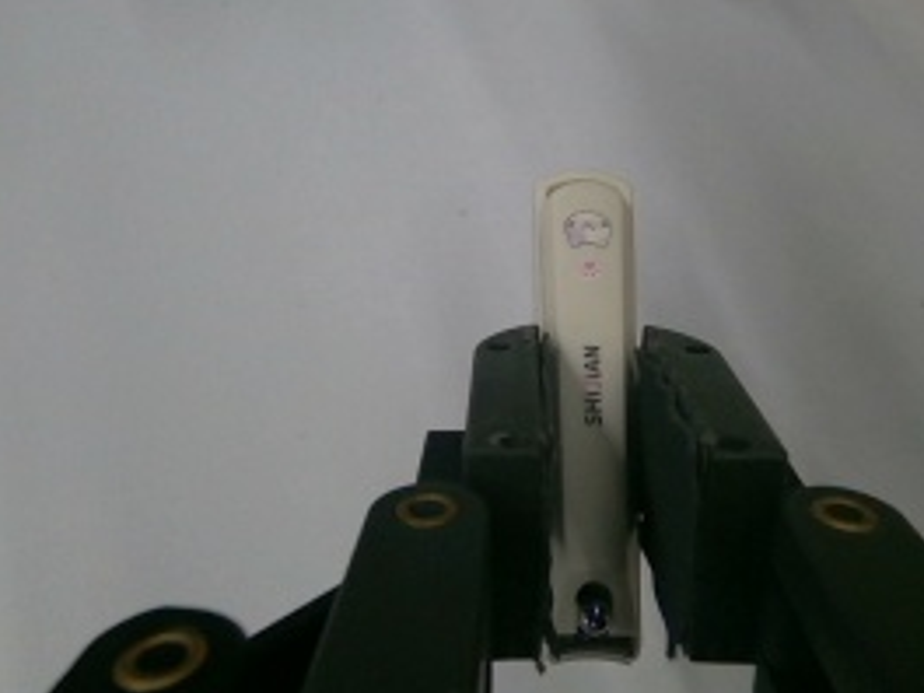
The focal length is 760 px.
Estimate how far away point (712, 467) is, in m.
0.070
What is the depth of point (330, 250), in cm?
18.0
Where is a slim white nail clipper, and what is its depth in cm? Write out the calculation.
Position in the image: (582, 201)
Endpoints: (583, 176), (595, 655)
Span in the image = sqrt((595 - 583)**2 + (655 - 176)**2) = 479 px
Real span ~ 5.5 cm
Distance = focal length * real span / span in the image = 760 * 5.5 / 479 = 8.7 cm
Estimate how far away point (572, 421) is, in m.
0.088
